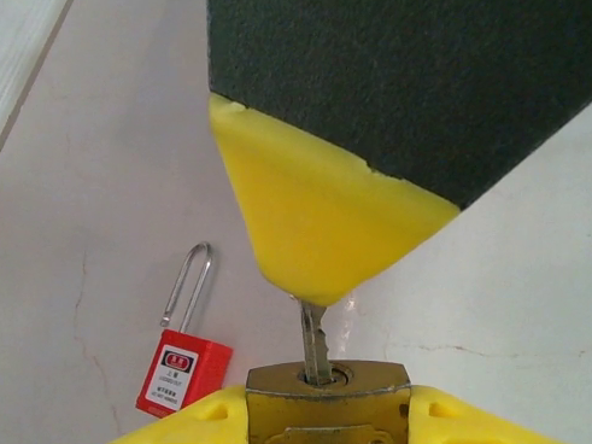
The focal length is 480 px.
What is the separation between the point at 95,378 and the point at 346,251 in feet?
0.979

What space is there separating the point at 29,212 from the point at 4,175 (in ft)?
0.289

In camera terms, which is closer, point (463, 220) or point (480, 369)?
point (480, 369)

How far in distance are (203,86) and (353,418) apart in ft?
1.146

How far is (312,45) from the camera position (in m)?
0.055

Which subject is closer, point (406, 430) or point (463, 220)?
point (406, 430)

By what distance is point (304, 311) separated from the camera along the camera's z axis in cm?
8.7

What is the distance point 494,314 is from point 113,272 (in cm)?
26.3

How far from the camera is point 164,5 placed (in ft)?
1.567

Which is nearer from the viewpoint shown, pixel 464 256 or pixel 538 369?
pixel 538 369

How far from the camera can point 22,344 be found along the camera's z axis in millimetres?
370

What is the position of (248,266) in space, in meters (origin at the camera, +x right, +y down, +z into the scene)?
(-0.028, 0.027, 0.285)

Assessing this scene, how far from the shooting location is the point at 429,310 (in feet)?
0.714

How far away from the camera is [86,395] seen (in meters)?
0.312

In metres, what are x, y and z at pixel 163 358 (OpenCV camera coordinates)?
(-0.073, 0.076, 0.263)

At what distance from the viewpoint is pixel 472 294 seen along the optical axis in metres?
0.210

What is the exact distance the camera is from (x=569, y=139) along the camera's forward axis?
0.708 ft
